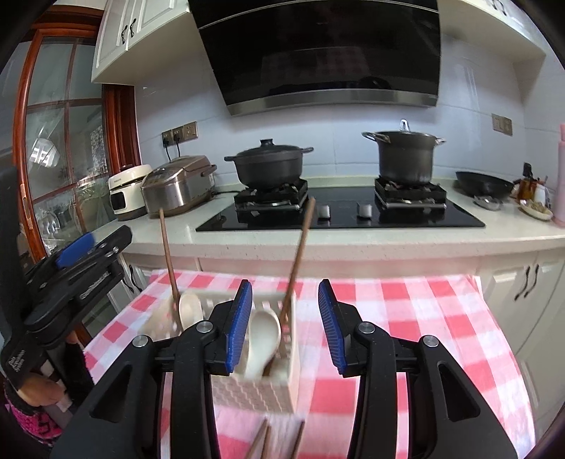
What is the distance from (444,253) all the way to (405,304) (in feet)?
0.47

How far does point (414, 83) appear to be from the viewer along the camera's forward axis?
585mm

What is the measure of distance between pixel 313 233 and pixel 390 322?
251mm

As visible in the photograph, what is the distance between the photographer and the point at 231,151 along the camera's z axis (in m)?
1.00

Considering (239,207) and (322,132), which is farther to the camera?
(322,132)

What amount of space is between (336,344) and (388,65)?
0.90 m

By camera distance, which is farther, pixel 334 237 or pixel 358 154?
pixel 358 154

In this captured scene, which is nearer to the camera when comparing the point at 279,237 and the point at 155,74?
the point at 279,237

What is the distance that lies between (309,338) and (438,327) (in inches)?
9.01

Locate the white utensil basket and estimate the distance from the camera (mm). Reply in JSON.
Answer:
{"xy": [261, 388], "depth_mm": 169}

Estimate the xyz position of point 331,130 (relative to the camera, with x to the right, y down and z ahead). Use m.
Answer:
(0.207, -0.452, 0.870)

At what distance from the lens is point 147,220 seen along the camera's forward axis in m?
0.80

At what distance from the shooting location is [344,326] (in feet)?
0.25

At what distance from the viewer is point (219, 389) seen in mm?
186

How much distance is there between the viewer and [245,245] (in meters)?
0.47

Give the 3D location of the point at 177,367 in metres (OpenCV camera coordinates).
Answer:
(-0.033, 0.042, 0.053)

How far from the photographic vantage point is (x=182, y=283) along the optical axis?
0.51 m

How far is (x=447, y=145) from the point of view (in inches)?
29.47
